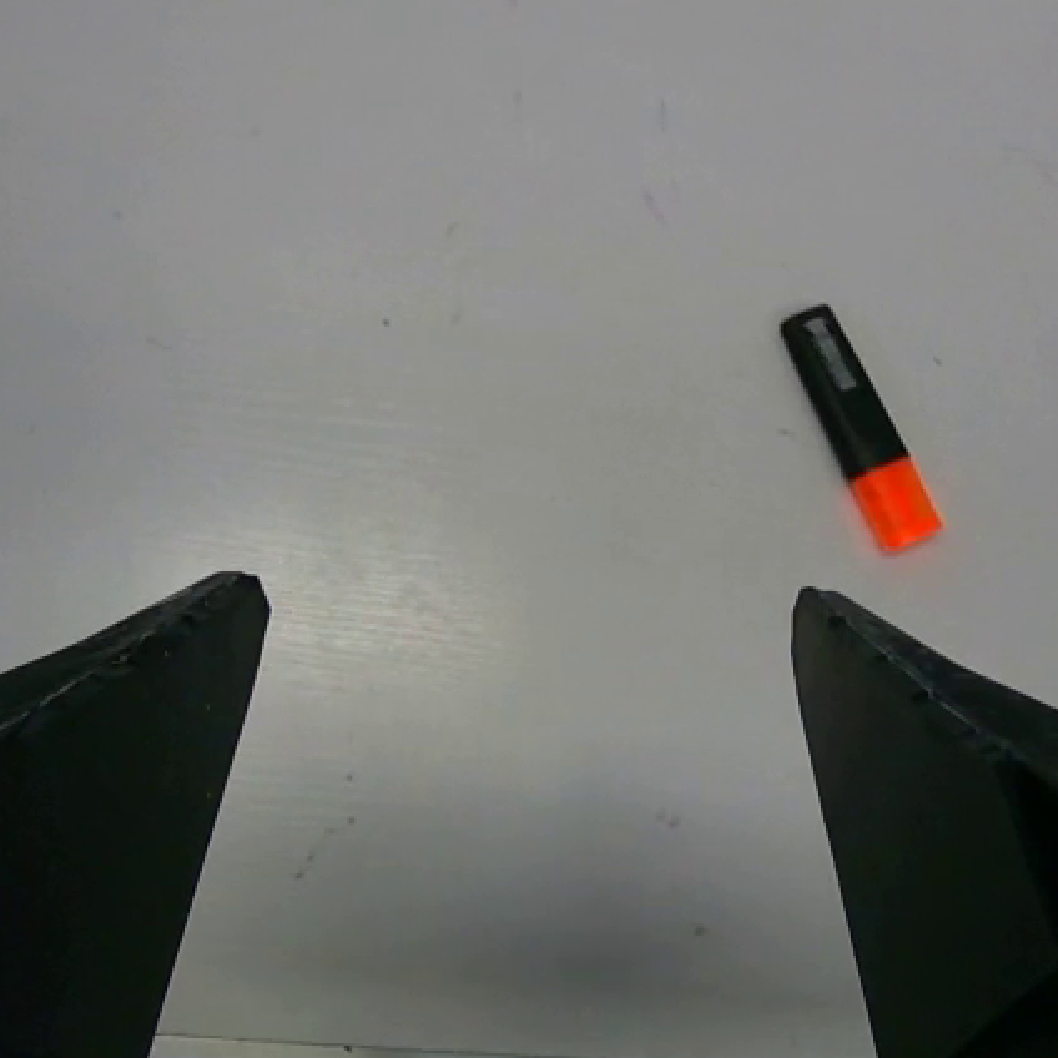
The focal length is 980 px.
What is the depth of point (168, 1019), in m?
0.327
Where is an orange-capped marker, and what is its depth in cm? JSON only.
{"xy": [887, 485], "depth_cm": 38.6}
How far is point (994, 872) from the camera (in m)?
0.081
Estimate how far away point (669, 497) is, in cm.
38.8
